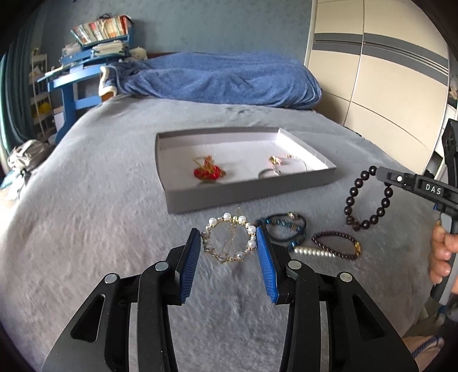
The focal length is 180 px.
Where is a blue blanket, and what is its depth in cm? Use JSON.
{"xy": [217, 77], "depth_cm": 86.0}
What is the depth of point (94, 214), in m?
0.176
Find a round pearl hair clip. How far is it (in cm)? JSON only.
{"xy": [213, 222], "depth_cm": 13.1}
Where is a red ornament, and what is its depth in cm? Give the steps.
Pixel: (207, 172)
Opposite edges: (197, 178), (214, 163)
Size in pixels = √((214 − 197)² + (178 − 163)²) = 23 px
Actual size ≈ 3.6 cm
Distance = focal length × actual size ÷ size in pixels = 180 × 3.6 ÷ 23 = 28.2 cm
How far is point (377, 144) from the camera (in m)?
1.010
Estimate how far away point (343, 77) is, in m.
1.166
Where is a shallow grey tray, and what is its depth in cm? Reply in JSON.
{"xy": [252, 196], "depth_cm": 22.8}
